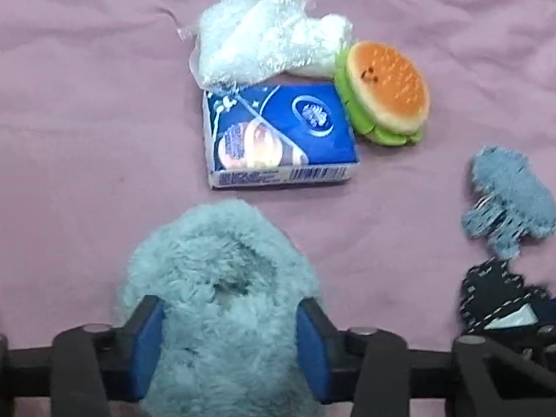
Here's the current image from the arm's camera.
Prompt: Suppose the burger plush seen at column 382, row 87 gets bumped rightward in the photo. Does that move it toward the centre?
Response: no

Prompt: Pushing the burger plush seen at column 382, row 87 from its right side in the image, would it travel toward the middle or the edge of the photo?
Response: the middle

